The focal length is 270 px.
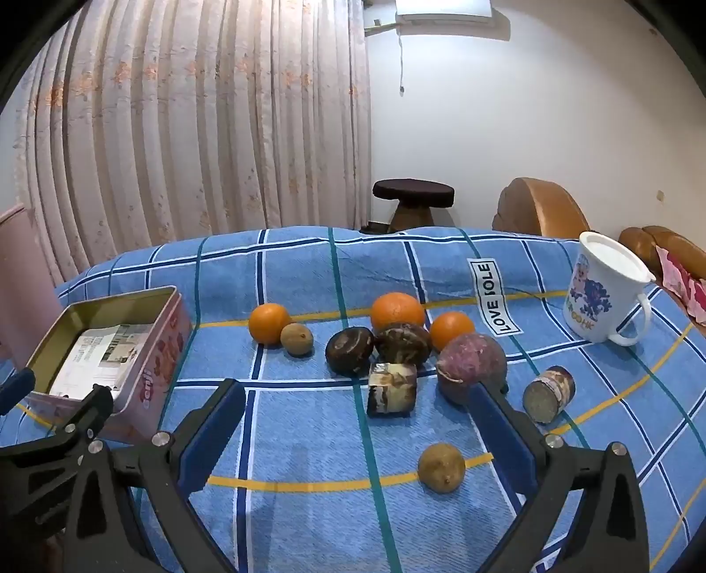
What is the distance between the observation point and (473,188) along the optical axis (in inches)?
80.10

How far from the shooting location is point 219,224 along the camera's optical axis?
112.0 centimetres

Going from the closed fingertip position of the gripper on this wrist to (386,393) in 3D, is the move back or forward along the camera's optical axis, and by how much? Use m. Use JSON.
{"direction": "forward", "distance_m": 0.027}

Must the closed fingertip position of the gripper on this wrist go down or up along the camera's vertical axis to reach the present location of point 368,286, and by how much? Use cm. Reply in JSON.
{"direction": "up", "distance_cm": 5.3}

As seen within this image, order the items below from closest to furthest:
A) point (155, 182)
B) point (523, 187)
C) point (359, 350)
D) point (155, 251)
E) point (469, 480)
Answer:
point (469, 480) → point (359, 350) → point (155, 251) → point (155, 182) → point (523, 187)

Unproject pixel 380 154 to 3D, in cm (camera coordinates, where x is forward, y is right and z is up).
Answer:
(215.7, 22.0, 133.9)

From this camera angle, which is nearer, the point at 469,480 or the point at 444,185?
the point at 469,480

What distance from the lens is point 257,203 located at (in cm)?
119.7

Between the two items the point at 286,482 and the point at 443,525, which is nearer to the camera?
the point at 443,525

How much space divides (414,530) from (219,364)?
0.193m

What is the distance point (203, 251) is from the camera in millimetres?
273

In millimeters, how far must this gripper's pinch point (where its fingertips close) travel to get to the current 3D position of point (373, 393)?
35

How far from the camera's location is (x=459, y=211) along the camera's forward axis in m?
2.191

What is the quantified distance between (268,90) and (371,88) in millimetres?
1286

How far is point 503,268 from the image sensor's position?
26.6 cm

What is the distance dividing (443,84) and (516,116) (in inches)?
26.33

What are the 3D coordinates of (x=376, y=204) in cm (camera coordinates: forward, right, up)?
(241.2, 18.8, 92.9)

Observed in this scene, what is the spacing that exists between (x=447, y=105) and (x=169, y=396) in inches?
98.53

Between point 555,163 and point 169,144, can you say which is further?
point 555,163

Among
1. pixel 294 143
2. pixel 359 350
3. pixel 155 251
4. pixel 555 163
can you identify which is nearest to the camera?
pixel 359 350

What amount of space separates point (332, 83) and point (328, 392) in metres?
2.052

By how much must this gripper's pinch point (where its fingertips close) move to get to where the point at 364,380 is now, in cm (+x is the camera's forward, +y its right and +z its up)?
(6.9, 0.5, -2.1)

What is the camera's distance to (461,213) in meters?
2.199

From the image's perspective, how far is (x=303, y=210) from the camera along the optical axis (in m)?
1.617

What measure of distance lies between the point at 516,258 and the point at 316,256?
0.735ft

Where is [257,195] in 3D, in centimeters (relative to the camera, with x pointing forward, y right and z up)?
(117.6, -47.9, 52.3)

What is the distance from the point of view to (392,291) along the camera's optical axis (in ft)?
0.851
